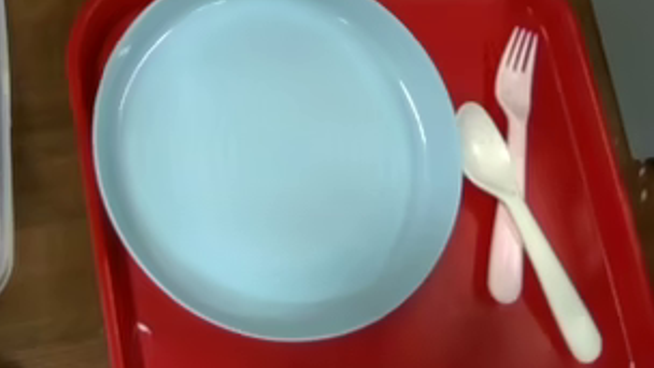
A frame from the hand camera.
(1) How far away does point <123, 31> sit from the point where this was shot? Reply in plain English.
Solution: It's roughly 0.33 meters from the lens.
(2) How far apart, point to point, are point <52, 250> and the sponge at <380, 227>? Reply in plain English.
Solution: This image doesn't seem to have a sponge in it.
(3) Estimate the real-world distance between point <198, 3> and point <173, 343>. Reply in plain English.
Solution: 0.16 meters or so.
